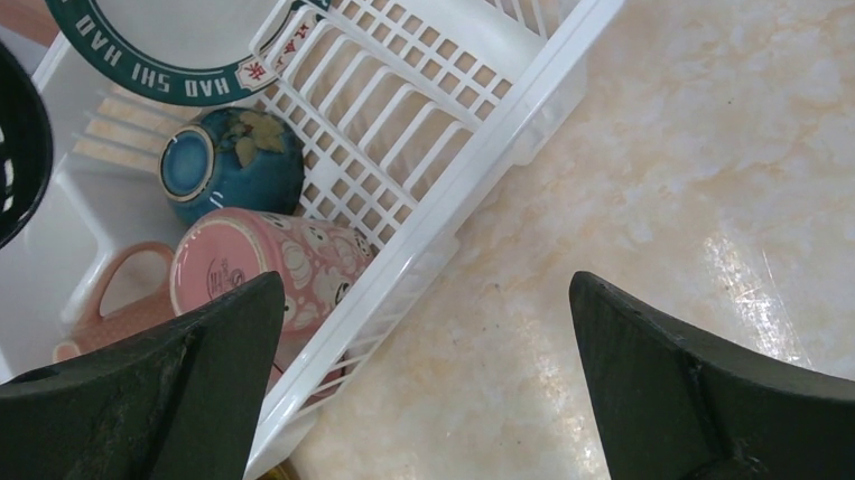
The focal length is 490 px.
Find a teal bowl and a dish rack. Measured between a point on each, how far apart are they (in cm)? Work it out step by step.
Teal bowl: at (232, 156), depth ≈ 36.7 cm
Dish rack: at (427, 91), depth ≈ 38.2 cm
Offset in the image plane ≈ 15.7 cm
Depth offset = 38.2 − 36.7 = 1.5 cm
Total distance = √(offset in the image plane² + depth offset²) = √(15.7² + 1.5²) = 15.8 cm
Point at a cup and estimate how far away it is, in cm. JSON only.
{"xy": [101, 329], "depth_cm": 31.4}
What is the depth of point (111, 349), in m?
0.087
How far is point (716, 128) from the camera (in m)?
0.313
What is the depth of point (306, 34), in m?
0.412
